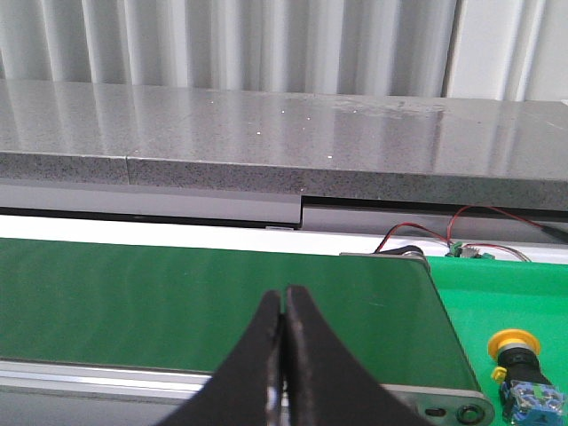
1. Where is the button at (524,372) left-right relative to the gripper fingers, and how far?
0.166 meters right
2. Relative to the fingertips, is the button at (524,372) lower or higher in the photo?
lower
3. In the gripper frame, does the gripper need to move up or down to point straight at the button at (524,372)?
down
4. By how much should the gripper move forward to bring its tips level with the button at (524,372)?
0.142 meters
